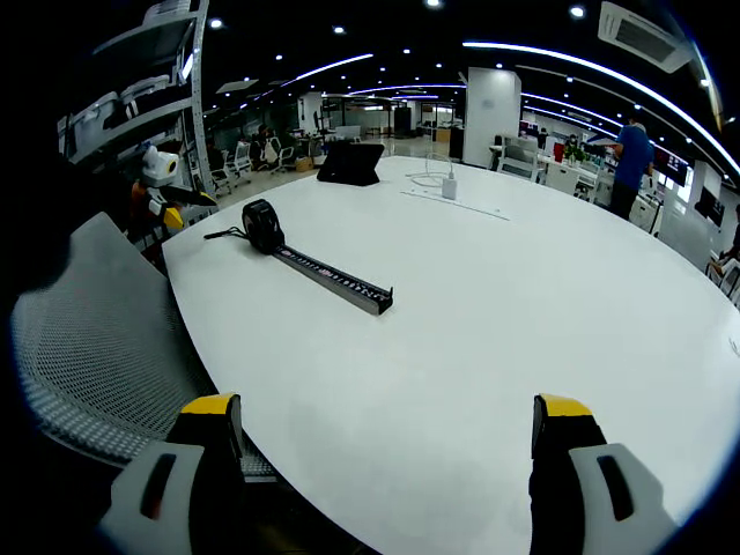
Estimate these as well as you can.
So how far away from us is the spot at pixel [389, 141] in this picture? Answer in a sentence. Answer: The camera is 207.3 in from the spot at pixel [389, 141].
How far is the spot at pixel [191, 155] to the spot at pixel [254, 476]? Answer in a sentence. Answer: That's roughly 66.2 in.
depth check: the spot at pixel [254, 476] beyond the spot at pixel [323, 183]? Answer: no
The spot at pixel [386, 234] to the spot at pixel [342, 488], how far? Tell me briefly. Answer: Close to 15.0 in.
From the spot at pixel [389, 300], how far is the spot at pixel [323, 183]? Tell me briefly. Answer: approx 25.0 in
